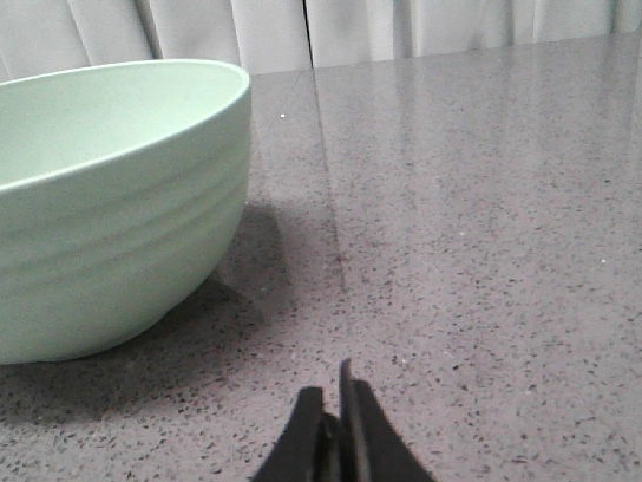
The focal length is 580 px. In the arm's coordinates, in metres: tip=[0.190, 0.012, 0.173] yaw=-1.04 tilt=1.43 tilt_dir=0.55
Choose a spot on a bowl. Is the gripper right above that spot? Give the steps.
Bowl: pixel (80, 212)
Going straight down, the gripper lands: below the image
Error right in the image: about -0.075 m
Error up in the image: about 0.081 m
Image right, in the arm's axes = (cos(yaw), sin(yaw)) = (cos(-1.04), sin(-1.04)) = (0.506, -0.862)
Image up, in the arm's axes = (-sin(yaw), cos(yaw)) = (0.862, 0.506)
Move = error right * image right + error up * image up = -0.075 * (0.506, -0.862) + 0.081 * (0.862, 0.506) = (0.032, 0.106) m
Target = tip + move = (0.190, 0.012) + (0.032, 0.106) = (0.222, 0.118) m
Distance to move = sqrt(0.032^2 + 0.106^2) = 0.111 m
Lined up (within 0.02 m)? 0.111 >= 0.02, so no
